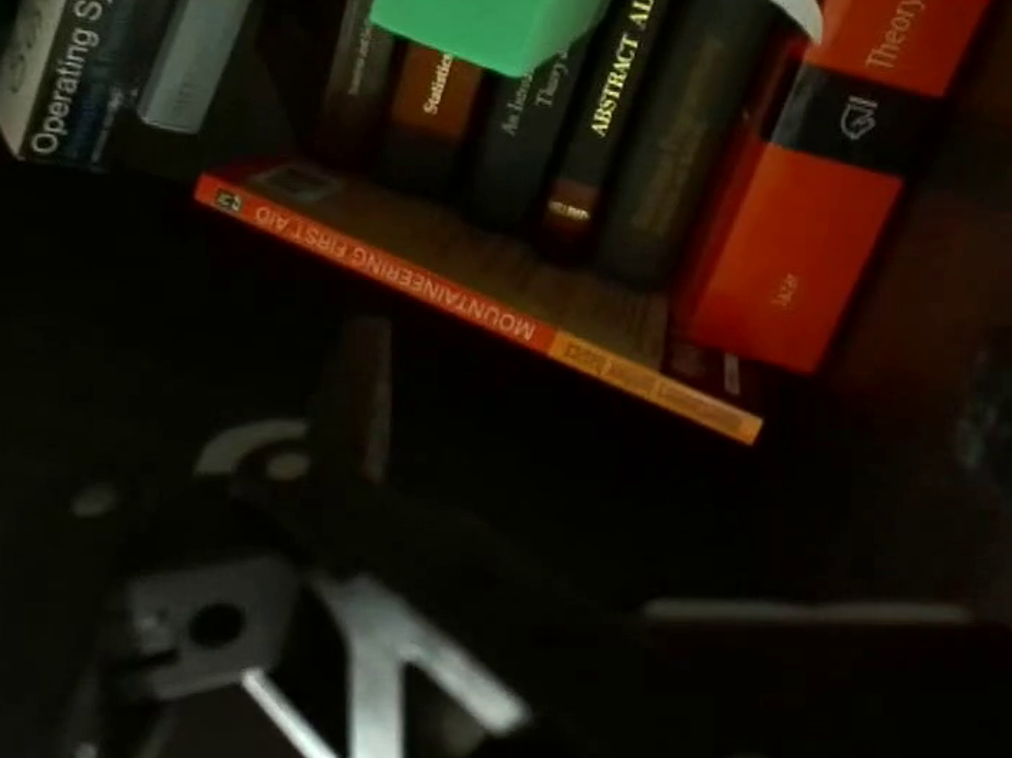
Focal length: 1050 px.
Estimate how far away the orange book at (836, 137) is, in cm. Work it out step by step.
Real span: about 5.5 cm
Endpoints: (753, 99), (906, 170)
Apparent span = sqrt((906 - 753)^2 + (170 - 99)^2) = 169 px
Distance = focal length * real span / apparent span = 1050 * 5.5 / 169 = 34.2 cm
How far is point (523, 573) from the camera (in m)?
0.090
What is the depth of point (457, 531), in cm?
9.6
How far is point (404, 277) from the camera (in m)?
0.358
